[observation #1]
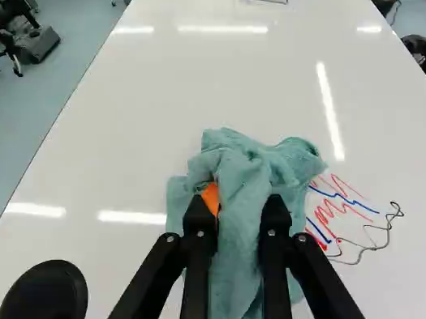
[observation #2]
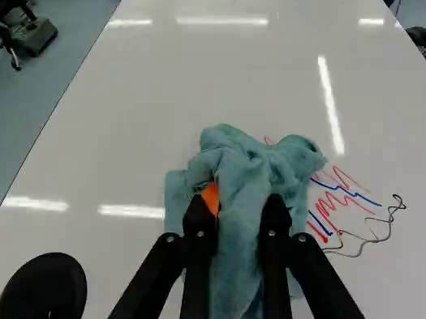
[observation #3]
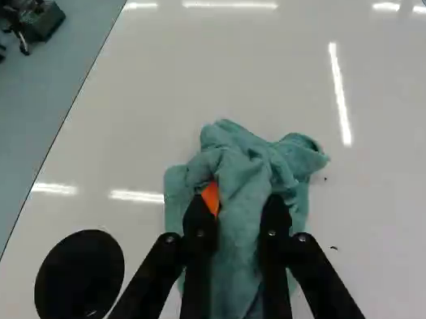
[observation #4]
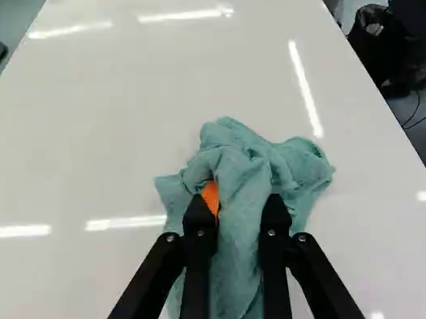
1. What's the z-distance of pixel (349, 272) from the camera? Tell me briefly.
Close to 16.8cm.
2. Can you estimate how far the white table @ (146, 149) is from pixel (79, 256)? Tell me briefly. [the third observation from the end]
About 13.0cm.
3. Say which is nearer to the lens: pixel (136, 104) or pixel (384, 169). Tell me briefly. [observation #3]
Closer: pixel (384, 169)
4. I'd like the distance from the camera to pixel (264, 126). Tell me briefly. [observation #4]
24.8cm, roughly.
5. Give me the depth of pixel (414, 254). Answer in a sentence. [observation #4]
That's 16.5cm.
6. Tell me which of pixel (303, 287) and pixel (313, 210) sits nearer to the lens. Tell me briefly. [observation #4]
Pixel (303, 287), it seems.
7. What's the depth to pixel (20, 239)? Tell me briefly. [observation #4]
Roughly 22.3cm.
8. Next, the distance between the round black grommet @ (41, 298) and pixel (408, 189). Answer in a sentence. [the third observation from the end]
They're about 39.1cm apart.
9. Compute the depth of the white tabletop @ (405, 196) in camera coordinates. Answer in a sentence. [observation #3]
I'd estimate 18.9cm.
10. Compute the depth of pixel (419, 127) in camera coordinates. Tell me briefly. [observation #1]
Close to 24.1cm.
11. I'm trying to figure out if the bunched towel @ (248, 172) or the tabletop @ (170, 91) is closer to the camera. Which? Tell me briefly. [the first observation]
The bunched towel, I think.
